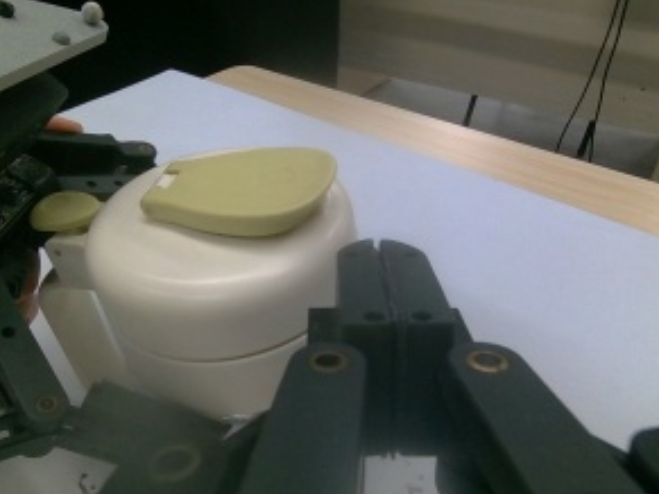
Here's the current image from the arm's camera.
does the point at [263, 329] sit closer to the lens than the point at [411, 89] does
Answer in JSON. Answer: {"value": true}
Range to the point at [397, 189], in centimetres? Answer in JSON. Answer: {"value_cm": 35.1}
Of the point at [546, 329] and the point at [14, 175], which lies nearer to the camera? Answer in JSON. Answer: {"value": "point at [14, 175]"}
What's the as-the-crow-flies distance from the point at [546, 329] to the point at [411, 89], in centimetres? Answer in JSON. Answer: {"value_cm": 204.0}
From the camera, how far is the point at [383, 91], in centimetres? Answer in JSON. Answer: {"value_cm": 214.2}
